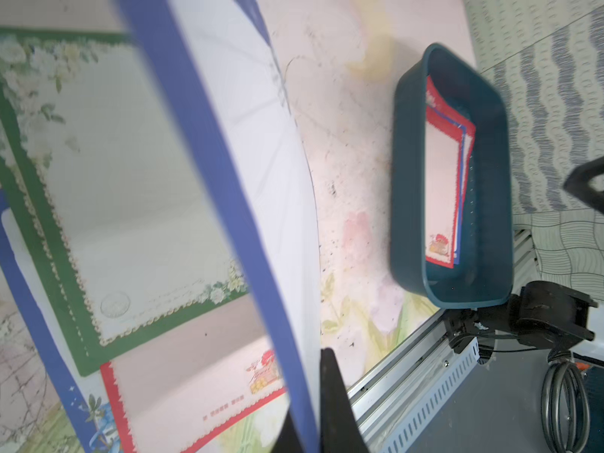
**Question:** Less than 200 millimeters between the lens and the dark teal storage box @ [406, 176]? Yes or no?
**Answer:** No.

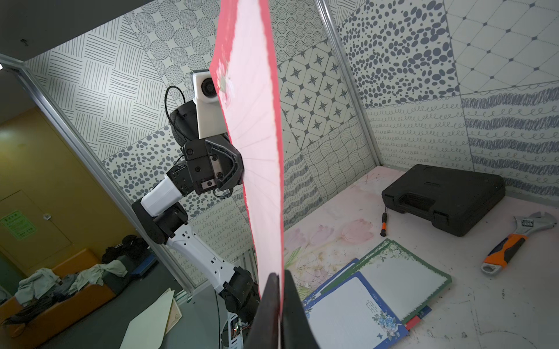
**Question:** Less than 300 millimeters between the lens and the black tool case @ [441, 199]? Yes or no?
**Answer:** No.

